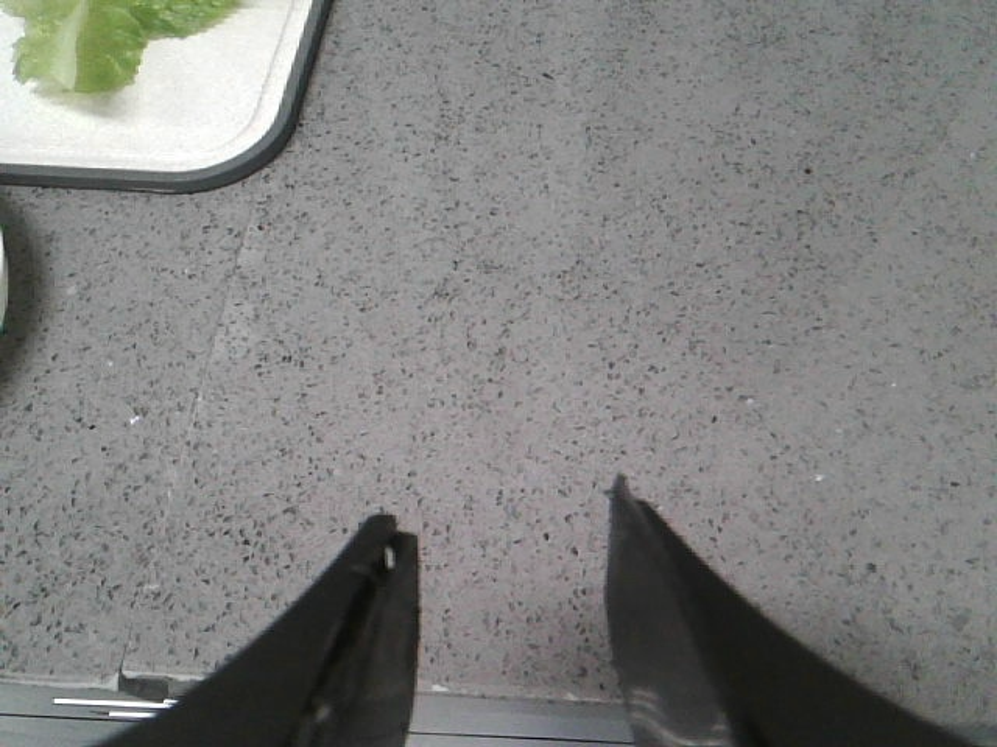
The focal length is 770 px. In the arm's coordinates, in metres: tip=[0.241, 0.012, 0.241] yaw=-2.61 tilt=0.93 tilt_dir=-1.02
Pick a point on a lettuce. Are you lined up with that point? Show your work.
Lettuce: at (81, 45)
Where the gripper would land, going straight down: (526, 705)
Gap right in the image ≈ -0.186 m
Gap up in the image ≈ 0.265 m
Image right, in the arm's axes = (cos(yaw), sin(yaw)) = (cos(-2.61), sin(-2.61)) = (-0.862, -0.507)
Image up, in the arm's axes = (-sin(yaw), cos(yaw)) = (0.507, -0.862)
Move = gap right × image right + gap up × image up = -0.186 × (-0.862, -0.507) + 0.265 × (0.507, -0.862) = (0.295, -0.134) m
Goal = tip + move = (0.241, 0.012) + (0.295, -0.134) = (0.536, -0.122) m
Distance to move = √(0.295² + (-0.134)²) = 0.324 m
Lined up (within 0.02 m)? 0.324 ≥ 0.02, so no
